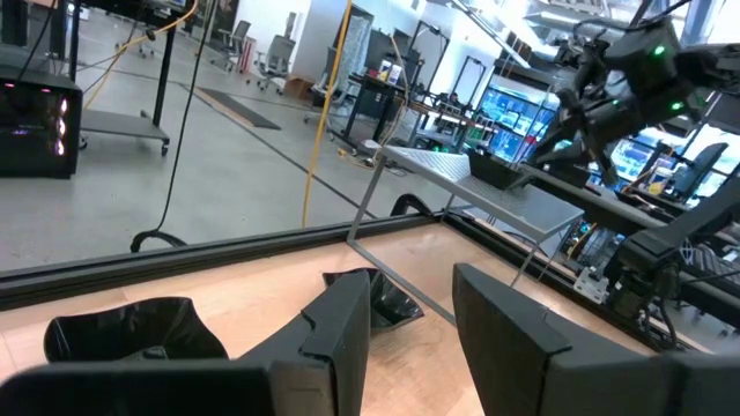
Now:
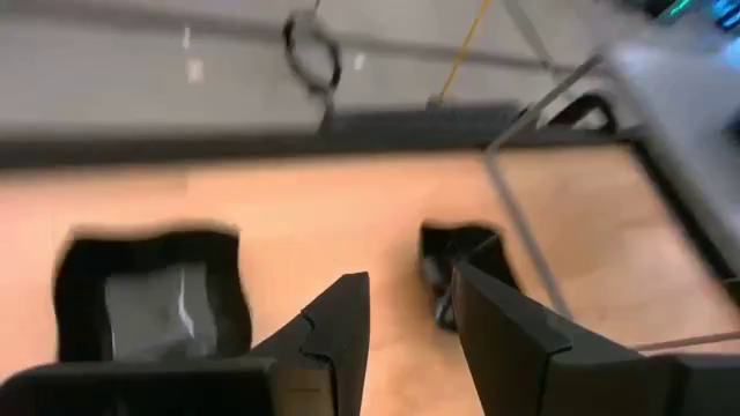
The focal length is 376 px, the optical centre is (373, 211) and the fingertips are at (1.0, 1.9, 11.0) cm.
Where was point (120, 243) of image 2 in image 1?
[89, 315]
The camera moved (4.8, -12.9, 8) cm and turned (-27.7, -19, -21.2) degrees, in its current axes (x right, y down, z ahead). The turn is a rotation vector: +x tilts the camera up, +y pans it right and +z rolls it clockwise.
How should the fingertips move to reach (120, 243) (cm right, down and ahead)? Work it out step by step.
Same point in image 1: (89, 315)
Lens distortion: small
With the camera's turn undone = (89, 315) rotated by (27.7, 19, 21.2) degrees = (259, 54)
Shift in y = 54 - 243 = -189 px
Pixels from centre = 54 - 211 = -157 px
Depth = (focal length * move down - pixels from centre * move ahead) / shift = (376 * (-12.9) - (-157) * 8) / (-189) = (-4850.4 - (-1256)) / (-189) = -3594.4 / (-189) = 19.0 cm
Right of the camera = (x - centre x) * depth / focal length = (120 - 373) * 19.0 / 376 = -12.8 cm
Down from the camera = (y - centre y) * depth / focal length = (243 - 211) * 19.0 / 376 = 1.6 cm
From the fingertips = (right, down, depth) - fingertips = (-12.8, 1.6, 19.0) - (1.0, 1.9, 11.0) = (-13.8, -0.3, 8.0) cm
Between the fingers? no
